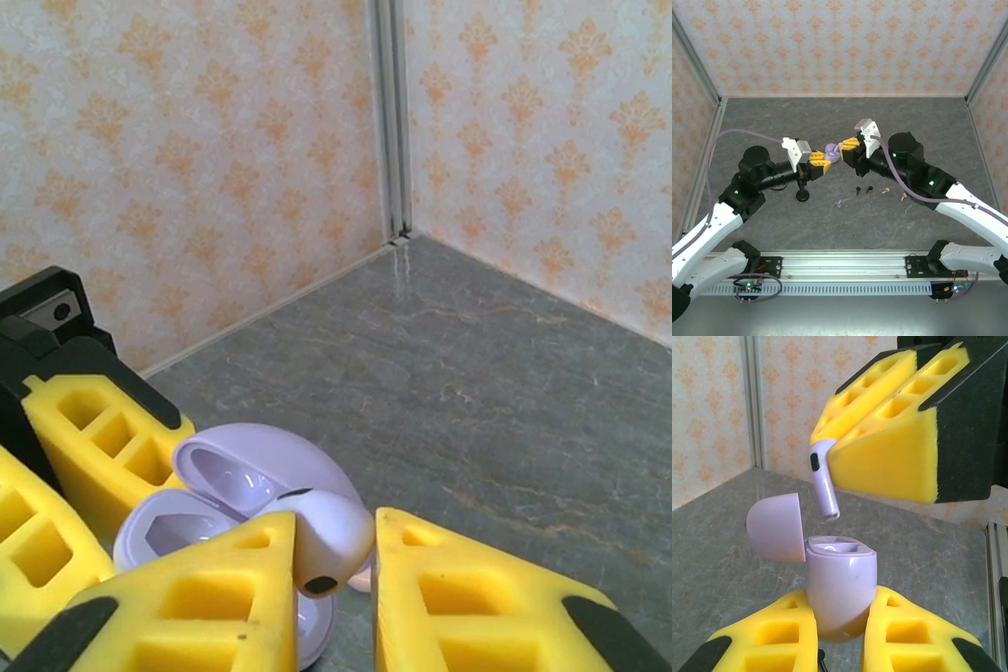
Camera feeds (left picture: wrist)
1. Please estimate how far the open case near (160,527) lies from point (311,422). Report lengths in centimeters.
47.6 centimeters
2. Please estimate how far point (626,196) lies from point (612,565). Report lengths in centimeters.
38.9 centimeters
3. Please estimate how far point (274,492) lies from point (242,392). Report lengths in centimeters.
53.3 centimeters
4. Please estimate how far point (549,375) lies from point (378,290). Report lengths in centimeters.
26.6 centimeters
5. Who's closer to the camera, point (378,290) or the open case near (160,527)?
the open case near (160,527)
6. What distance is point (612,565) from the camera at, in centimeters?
42.8 centimeters
